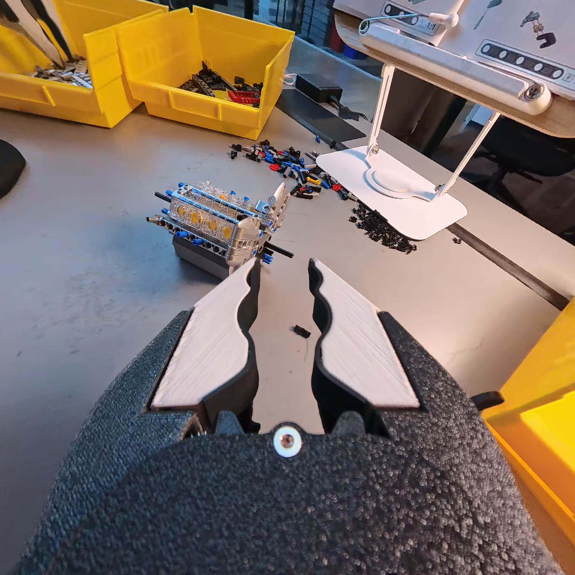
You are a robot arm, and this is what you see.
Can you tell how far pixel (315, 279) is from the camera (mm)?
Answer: The camera is 127 mm from pixel (315, 279).
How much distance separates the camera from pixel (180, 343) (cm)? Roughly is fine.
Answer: Roughly 8 cm.
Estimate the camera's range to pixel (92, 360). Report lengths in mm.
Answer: Approximately 182 mm.
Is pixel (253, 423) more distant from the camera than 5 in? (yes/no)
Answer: Yes.
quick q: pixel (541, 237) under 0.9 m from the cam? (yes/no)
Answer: Yes.
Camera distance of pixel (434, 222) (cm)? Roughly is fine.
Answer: Pixel (434, 222) sits about 35 cm away.
